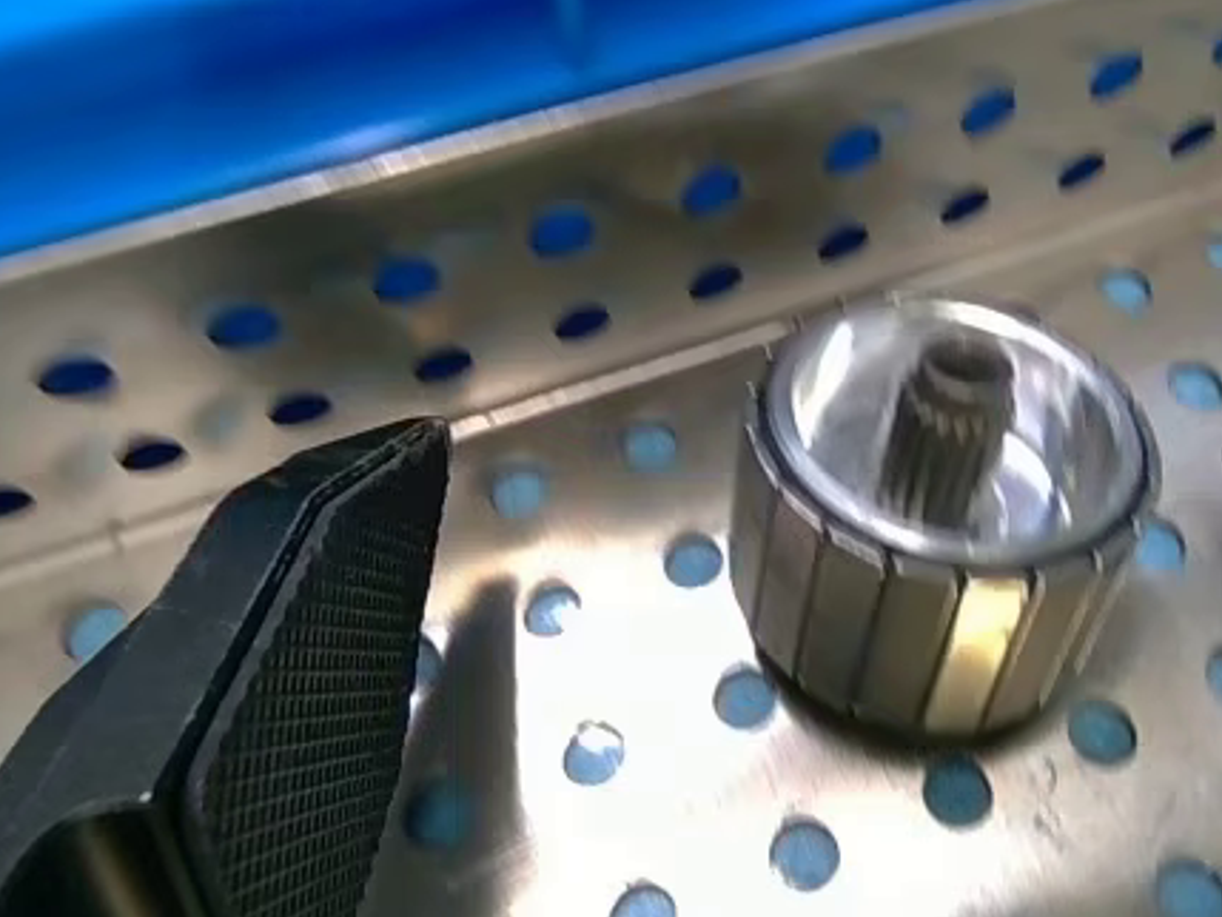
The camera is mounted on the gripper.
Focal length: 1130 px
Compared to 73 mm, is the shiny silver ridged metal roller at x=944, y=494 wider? no
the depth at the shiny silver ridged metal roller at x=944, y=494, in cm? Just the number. 8.9
